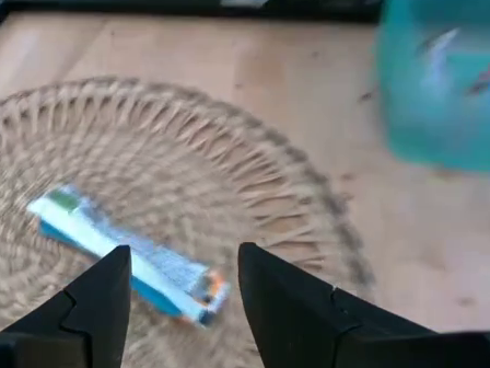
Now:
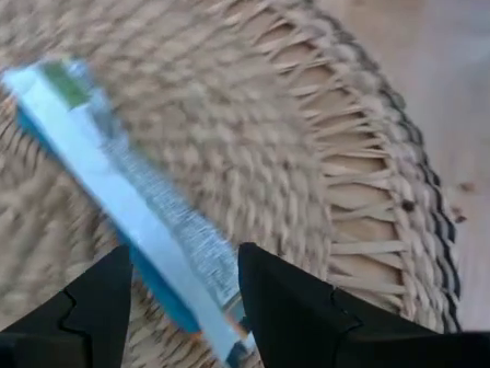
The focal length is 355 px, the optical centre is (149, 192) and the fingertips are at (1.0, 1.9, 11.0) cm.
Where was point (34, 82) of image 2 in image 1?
[45, 204]
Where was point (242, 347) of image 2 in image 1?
[206, 311]
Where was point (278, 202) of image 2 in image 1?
[217, 227]
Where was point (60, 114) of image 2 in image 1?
[65, 217]
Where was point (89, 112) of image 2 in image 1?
[80, 210]
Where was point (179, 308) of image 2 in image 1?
[163, 302]
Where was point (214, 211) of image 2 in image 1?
[178, 246]
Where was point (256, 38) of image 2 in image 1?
[176, 133]
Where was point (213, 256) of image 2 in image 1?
[177, 267]
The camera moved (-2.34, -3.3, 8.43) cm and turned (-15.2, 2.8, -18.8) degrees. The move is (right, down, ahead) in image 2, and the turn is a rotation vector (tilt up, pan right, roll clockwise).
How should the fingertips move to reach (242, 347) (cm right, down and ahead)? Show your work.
Same point in image 1: (206, 311)
Lens distortion: small
With the camera's turn undone = (206, 311) rotated by (15.2, -2.8, 18.8) degrees = (162, 222)
Disparity in y = 222 - 347 = -125 px
Pixels from centre = 222 - 192 = 30 px
Depth = (focal length × move down - pixels from centre × move ahead) / disparity = (355 × (-3.3) - 30 × 8.43) / (-125) = (-1171.5 - 252.9) / (-125) = -1424.4 / (-125) = 11.4 cm
Right of the camera = (x - centre x) × depth / focal length = (242 - 149) × 11.4 / 355 = 3.0 cm
Down from the camera = (y - centre y) × depth / focal length = (347 - 192) × 11.4 / 355 = 5.0 cm
From the fingertips = (right, down, depth) - fingertips = (3.0, 5.0, 11.4) - (1.0, 1.9, 11.0) = (2.0, 3.1, 0.4) cm
Would the fingertips close on that exact spot? no
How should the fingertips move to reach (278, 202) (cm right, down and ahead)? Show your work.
Same point in image 1: (217, 227)
Lens distortion: small
With the camera's turn undone = (217, 227) rotated by (15.2, -2.8, 18.8) degrees = (200, 151)
Disparity in x = 200 - 278 = -78 px
Pixels from centre = 200 - 149 = 51 px
Depth = (focal length × move right - pixels from centre × move ahead) / disparity = (355 × (-2.34) - 51 × 8.43) / (-78) = (-830.7 - 429.93) / (-78) = -1260.63 / (-78) = 16.2 cm
Right of the camera = (x - centre x) × depth / focal length = (278 - 149) × 16.2 / 355 = 5.9 cm
Down from the camera = (y - centre y) × depth / focal length = (202 - 192) × 16.2 / 355 = 0.5 cm
From the fingertips = (right, down, depth) - fingertips = (5.9, 0.5, 16.2) - (1.0, 1.9, 11.0) = (4.9, -1.4, 5.2) cm
Would the fingertips close on that exact spot? no
